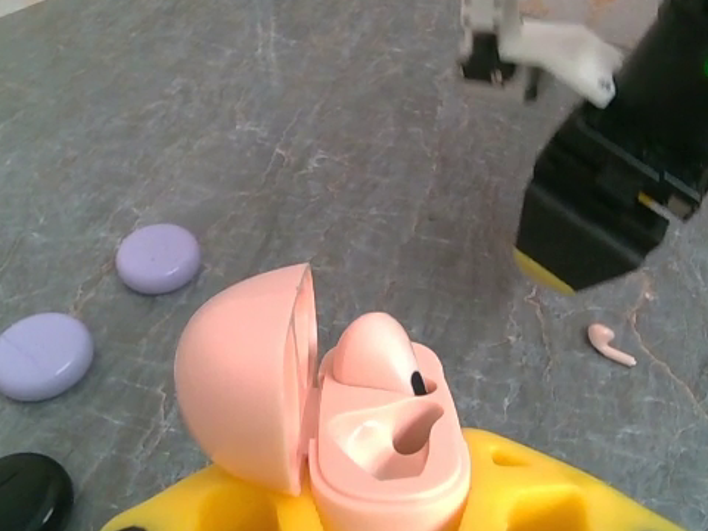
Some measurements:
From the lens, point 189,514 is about 6.6 cm away.
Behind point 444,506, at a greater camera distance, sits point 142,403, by 24.7 cm.
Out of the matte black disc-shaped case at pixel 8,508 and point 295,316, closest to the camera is point 295,316.
